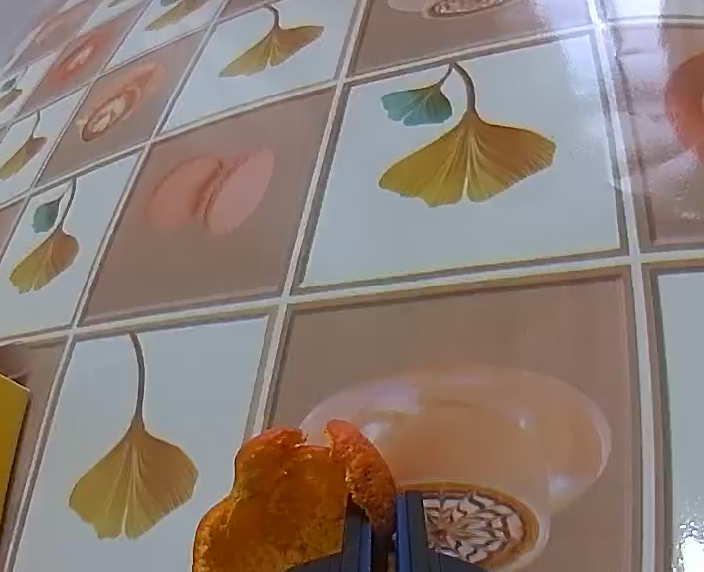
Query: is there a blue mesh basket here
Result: No
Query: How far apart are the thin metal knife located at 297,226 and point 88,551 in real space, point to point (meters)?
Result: Thin metal knife not visible
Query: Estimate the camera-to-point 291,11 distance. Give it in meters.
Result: 0.293
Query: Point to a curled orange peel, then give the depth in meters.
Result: 276,530, 0.114 m
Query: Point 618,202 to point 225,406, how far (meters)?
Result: 0.120
